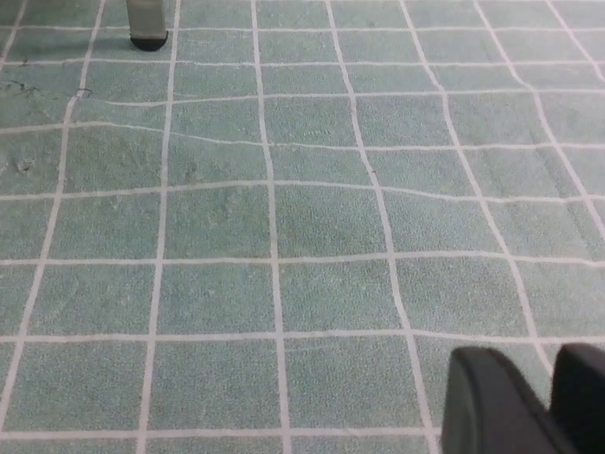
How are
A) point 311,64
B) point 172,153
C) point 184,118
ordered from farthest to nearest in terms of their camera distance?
point 311,64
point 184,118
point 172,153

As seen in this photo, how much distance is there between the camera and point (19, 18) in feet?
1.473

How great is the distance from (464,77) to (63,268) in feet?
0.856

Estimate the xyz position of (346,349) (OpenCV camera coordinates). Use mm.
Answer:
(16, 46, 270)

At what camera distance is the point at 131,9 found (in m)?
0.424

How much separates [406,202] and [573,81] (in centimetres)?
16.2

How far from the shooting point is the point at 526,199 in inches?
13.70

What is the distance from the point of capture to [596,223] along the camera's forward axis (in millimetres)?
339

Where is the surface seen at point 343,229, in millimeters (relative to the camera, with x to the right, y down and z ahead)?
(18, 1, 317)

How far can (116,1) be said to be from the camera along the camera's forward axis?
47.2cm

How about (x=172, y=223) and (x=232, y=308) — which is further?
(x=172, y=223)

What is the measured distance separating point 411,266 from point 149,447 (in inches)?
5.16

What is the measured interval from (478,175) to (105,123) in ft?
0.615

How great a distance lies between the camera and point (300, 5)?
1.603ft

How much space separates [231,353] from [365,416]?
0.176 feet

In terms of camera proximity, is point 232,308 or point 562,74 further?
point 562,74

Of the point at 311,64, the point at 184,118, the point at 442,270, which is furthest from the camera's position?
the point at 311,64

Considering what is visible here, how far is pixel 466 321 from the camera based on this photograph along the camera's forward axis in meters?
0.284

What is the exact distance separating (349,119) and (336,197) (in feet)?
0.240

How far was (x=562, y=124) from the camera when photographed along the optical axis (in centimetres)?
39.8

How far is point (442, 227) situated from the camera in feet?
1.064

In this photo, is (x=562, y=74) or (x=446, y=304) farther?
(x=562, y=74)

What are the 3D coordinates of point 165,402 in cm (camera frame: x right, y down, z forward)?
(-4.8, 6.2, 24.8)
